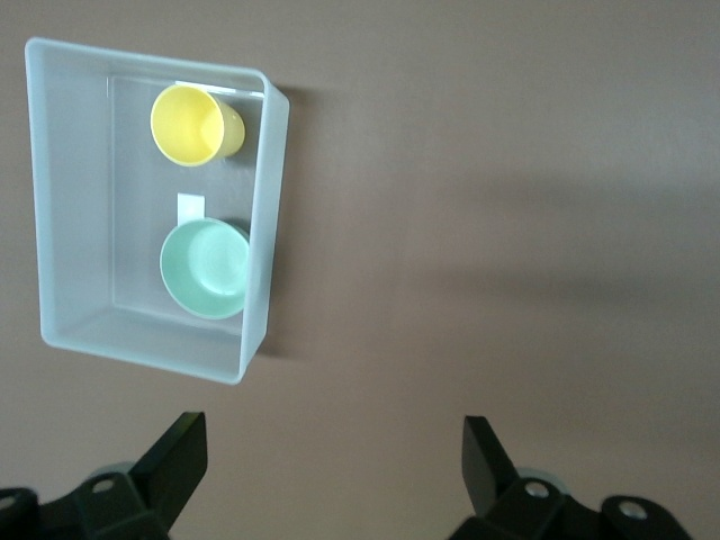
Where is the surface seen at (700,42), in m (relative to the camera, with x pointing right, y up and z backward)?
(0.332, 0.230, -0.429)

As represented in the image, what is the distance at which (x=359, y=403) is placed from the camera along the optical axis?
578 mm

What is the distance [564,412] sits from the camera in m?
0.544

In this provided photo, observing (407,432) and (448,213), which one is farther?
(407,432)

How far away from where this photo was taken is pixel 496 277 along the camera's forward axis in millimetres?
512

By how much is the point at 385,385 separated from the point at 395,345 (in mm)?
57

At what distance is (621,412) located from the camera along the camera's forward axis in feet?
1.753

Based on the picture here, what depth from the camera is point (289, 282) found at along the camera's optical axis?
54.8 cm

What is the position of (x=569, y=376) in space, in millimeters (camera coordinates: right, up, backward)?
(253, -124, -531)

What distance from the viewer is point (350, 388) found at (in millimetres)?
574

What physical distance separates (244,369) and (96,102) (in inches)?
14.02

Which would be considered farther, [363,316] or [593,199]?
[363,316]

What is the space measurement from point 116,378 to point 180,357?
186mm

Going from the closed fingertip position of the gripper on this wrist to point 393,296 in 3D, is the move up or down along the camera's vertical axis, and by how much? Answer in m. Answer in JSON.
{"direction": "up", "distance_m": 0.036}

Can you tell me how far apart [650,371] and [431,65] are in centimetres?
43.8

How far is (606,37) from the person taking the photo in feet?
1.433

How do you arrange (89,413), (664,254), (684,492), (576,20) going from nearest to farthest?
1. (576,20)
2. (664,254)
3. (684,492)
4. (89,413)

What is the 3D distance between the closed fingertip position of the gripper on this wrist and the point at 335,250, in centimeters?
37.7

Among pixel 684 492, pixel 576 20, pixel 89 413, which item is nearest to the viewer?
pixel 576 20

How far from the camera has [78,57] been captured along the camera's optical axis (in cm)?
45.2

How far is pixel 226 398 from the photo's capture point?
60.3 cm

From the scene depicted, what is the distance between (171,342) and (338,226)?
249mm

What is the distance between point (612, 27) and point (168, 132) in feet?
1.527

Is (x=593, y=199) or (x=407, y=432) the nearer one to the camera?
(x=593, y=199)

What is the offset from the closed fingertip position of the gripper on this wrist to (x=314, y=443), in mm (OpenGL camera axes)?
(-58, -172, -439)

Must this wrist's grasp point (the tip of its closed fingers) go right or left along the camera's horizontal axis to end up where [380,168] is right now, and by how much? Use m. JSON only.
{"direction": "right", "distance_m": 0.030}

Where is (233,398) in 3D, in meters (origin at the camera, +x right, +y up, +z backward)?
(-0.180, -0.172, -0.602)
